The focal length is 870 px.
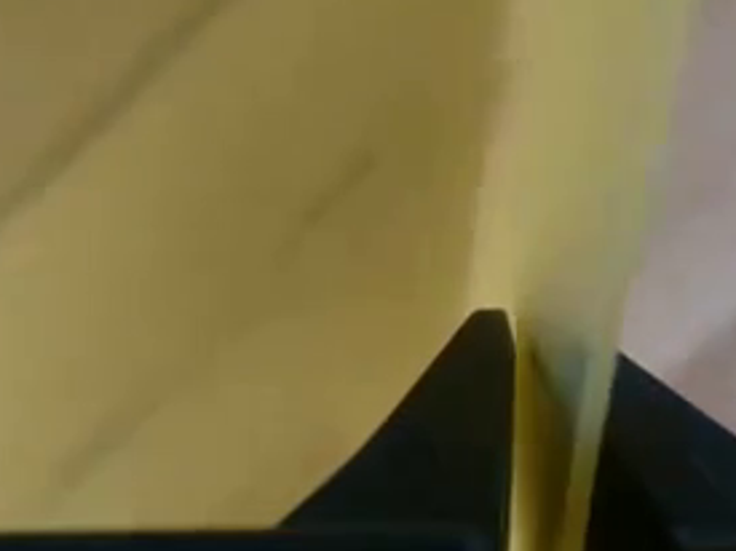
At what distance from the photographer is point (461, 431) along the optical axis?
7.3cm

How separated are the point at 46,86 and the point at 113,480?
65mm

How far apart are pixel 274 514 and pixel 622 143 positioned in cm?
8.3

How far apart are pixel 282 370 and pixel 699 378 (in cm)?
6.7

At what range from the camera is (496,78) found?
4.99 inches

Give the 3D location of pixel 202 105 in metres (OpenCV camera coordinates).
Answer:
(-0.025, -0.026, 0.131)

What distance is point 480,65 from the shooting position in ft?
0.41

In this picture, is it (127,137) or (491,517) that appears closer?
(491,517)

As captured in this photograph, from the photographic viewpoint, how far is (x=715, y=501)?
0.06m

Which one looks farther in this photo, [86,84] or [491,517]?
[86,84]

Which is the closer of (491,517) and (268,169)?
(491,517)

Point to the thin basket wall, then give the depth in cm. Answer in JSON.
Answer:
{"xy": [606, 65], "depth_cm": 12.8}

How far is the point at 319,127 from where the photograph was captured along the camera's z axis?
0.13 m

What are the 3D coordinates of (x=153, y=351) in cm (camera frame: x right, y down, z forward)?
(-3.4, 1.2, 14.3)

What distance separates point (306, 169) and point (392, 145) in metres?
0.01

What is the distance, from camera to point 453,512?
61 mm

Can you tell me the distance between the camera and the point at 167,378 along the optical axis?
144mm

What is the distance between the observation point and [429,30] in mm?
126
